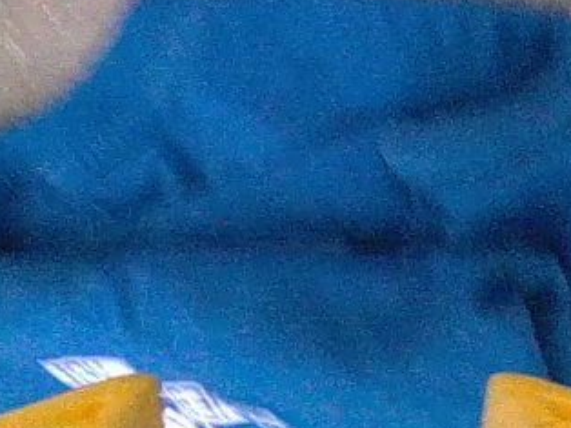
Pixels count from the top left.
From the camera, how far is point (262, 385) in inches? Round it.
7 in.
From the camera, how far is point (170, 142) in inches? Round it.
7 in.
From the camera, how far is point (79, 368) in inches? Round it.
9 in.
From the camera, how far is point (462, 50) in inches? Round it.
5 in.
